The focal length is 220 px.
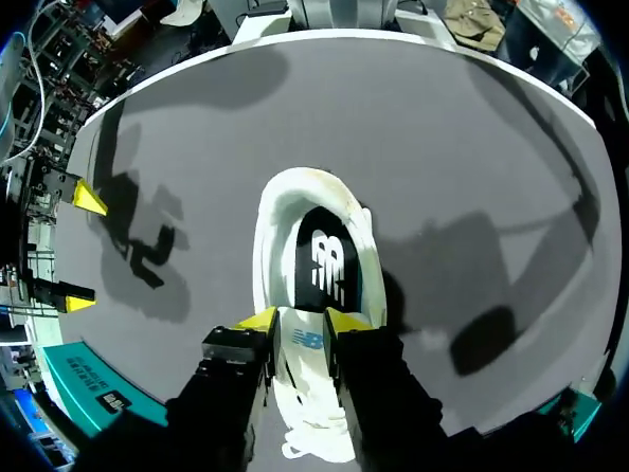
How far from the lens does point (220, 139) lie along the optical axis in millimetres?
250

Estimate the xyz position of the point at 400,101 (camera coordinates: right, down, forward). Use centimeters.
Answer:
(10.7, -16.4, 22.4)

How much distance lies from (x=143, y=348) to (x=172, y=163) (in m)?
0.290

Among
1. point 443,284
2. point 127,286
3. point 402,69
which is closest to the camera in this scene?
point 443,284

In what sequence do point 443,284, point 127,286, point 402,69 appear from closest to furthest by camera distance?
point 443,284, point 402,69, point 127,286

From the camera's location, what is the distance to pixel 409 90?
0.224 m

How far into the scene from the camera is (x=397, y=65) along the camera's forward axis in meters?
0.229

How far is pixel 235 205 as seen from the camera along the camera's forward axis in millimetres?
238

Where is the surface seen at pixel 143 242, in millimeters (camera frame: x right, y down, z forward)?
(-246, 12, 255)

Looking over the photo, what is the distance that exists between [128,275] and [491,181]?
0.519 m

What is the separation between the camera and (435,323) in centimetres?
19.7

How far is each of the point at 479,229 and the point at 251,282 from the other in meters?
0.256

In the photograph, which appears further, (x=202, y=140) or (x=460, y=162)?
(x=202, y=140)

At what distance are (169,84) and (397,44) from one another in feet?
1.353

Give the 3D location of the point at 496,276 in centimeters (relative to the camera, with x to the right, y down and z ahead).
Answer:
(20.7, 4.9, 19.1)

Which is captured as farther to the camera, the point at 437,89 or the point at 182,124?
the point at 182,124

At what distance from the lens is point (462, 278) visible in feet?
0.648

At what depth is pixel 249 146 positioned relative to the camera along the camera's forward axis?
243 millimetres

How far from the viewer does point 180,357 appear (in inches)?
9.12

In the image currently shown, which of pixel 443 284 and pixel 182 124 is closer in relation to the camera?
pixel 443 284

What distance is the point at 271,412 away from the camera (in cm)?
21.0

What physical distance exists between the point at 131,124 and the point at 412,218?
514 millimetres

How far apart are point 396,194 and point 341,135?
0.088 metres
